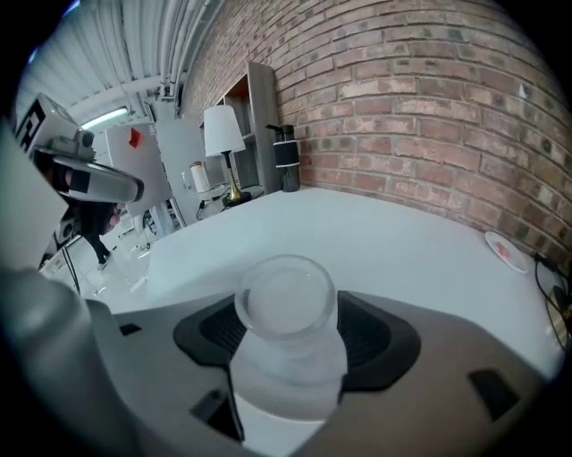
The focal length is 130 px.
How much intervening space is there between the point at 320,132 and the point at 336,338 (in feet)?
1.853

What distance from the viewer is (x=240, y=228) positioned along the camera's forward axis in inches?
12.82

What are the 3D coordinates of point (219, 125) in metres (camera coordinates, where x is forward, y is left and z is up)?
(0.381, 0.244, 0.358)

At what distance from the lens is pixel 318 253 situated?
22.6cm

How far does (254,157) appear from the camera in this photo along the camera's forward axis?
30.01 inches

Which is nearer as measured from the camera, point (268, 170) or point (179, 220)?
point (268, 170)

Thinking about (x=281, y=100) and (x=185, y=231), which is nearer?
(x=185, y=231)

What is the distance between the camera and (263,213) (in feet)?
1.261

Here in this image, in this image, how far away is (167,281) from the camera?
18.6 centimetres

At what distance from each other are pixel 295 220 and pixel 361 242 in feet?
0.531

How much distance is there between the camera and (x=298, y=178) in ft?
1.690

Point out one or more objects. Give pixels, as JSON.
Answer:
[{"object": "cup", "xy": [288, 331]}]

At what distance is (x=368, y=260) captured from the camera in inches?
7.73

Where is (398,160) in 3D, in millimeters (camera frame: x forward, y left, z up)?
(299, -308, 189)

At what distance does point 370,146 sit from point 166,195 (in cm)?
175.3

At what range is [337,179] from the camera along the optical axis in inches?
18.61

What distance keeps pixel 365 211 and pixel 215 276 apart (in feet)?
1.211

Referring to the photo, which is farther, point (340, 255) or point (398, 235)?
point (398, 235)
